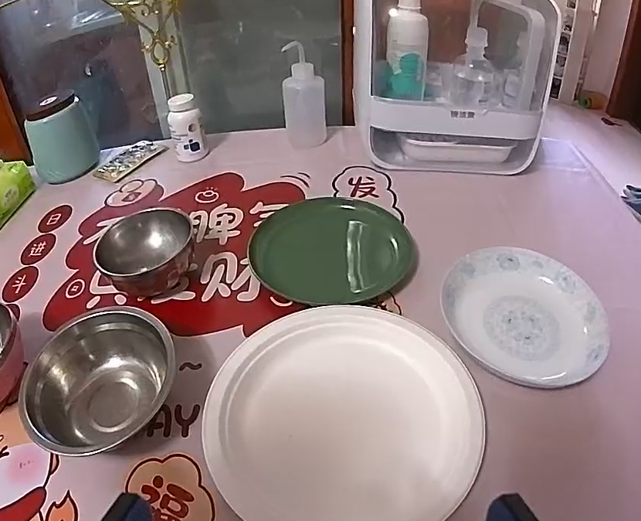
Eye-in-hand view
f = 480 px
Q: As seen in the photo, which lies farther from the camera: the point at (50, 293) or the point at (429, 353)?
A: point at (50, 293)
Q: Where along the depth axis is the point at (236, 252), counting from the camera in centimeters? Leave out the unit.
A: 53.7
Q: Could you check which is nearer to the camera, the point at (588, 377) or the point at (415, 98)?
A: point at (588, 377)
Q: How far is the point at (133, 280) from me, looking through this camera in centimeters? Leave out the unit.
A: 44.0
